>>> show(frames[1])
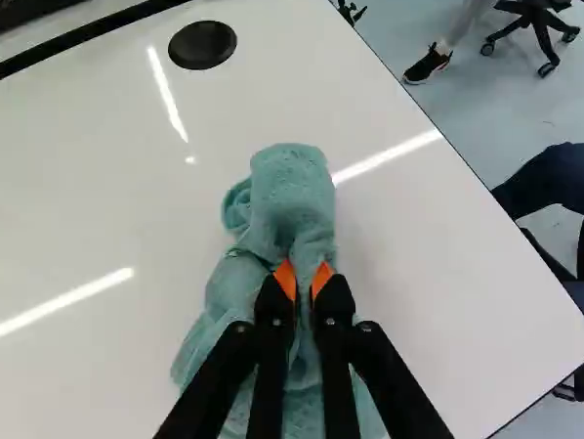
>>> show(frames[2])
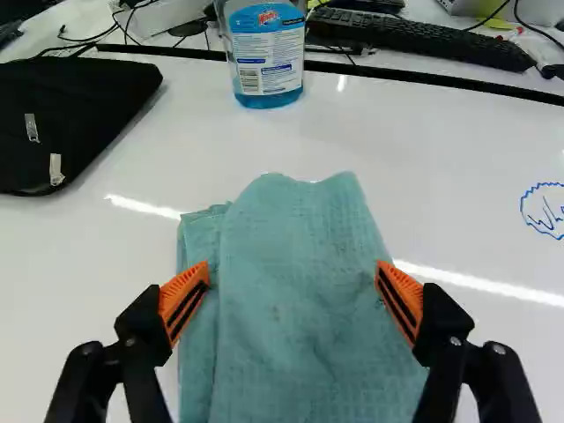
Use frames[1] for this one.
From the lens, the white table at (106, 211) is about 24.3 cm away.
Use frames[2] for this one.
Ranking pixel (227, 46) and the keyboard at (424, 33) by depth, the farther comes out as the keyboard at (424, 33).
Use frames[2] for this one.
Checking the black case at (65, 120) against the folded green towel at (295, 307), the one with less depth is the folded green towel.
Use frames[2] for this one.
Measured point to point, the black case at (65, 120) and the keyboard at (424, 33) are 60.4 cm apart.
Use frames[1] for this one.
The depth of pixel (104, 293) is 21.4 cm.
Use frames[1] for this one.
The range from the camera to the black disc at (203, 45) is 31.5 cm.
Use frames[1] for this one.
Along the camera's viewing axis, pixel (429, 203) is 22.8 cm out.
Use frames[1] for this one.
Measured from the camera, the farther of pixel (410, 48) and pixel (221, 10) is pixel (410, 48).
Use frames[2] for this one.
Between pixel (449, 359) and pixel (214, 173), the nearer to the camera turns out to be pixel (449, 359).
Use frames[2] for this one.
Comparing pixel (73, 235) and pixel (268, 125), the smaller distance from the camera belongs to pixel (73, 235).
